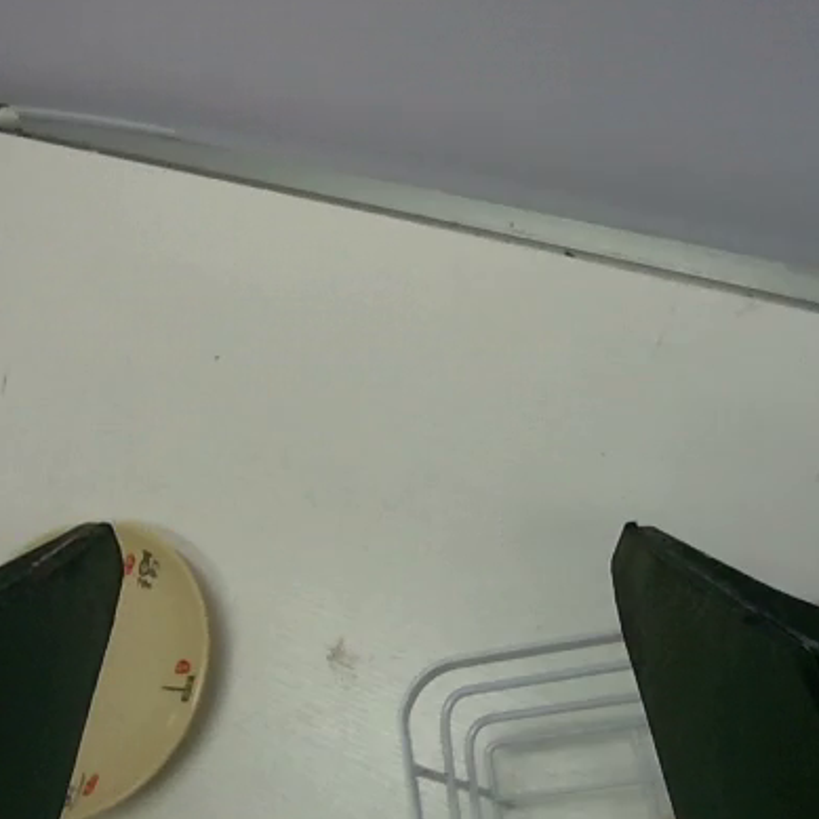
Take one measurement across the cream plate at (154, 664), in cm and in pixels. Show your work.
Physical size: about 12.1 cm
Edge pixels: (124, 797), (170, 546)
Size in pixels = sqrt((170 - 124)^2 + (797 - 546)^2) = 255 px
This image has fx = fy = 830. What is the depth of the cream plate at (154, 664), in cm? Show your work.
Depth = focal length * physical size / size in pixels = 830 * 12.1 / 255 = 39.4 cm
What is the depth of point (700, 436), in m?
0.408
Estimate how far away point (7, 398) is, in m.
0.525
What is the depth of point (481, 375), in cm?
45.3
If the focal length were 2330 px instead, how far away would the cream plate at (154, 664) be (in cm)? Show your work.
Depth = focal length * physical size / size in pixels = 2330 * 12.1 / 255 = 110.6 cm
